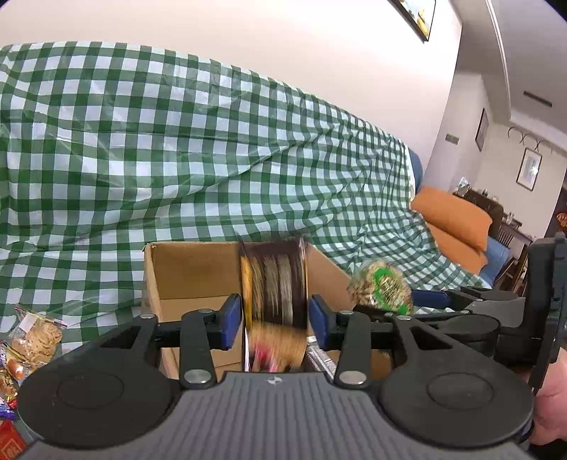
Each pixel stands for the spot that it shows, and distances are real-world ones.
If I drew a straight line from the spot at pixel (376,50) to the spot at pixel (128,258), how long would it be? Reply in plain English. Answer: The segment joining the spot at pixel (376,50) and the spot at pixel (128,258) has a length of 1296 millimetres.
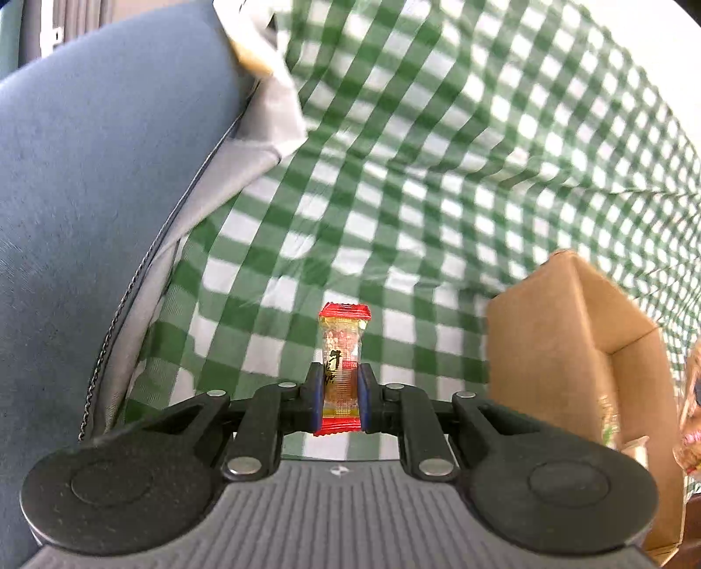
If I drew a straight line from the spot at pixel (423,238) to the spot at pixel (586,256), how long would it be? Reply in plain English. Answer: The segment joining the spot at pixel (423,238) and the spot at pixel (586,256) has a length of 385 millimetres.
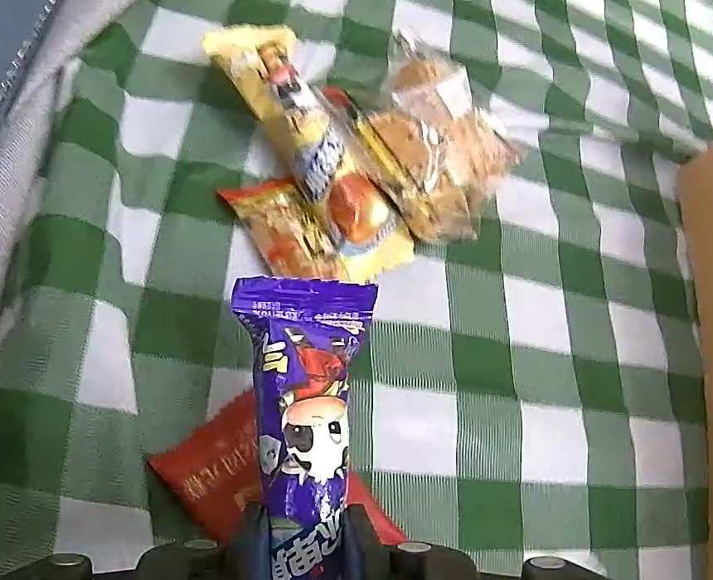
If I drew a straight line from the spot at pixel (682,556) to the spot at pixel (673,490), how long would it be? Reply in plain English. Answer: The segment joining the spot at pixel (682,556) and the spot at pixel (673,490) has a length of 31 millimetres.
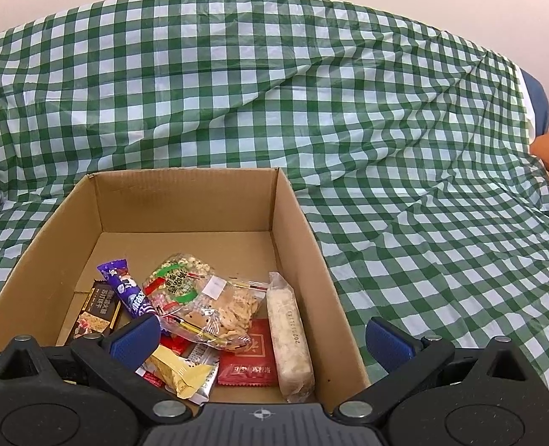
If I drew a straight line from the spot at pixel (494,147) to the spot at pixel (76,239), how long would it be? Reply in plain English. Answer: The segment joining the spot at pixel (494,147) and the spot at pixel (76,239) has a length of 1125 millimetres.
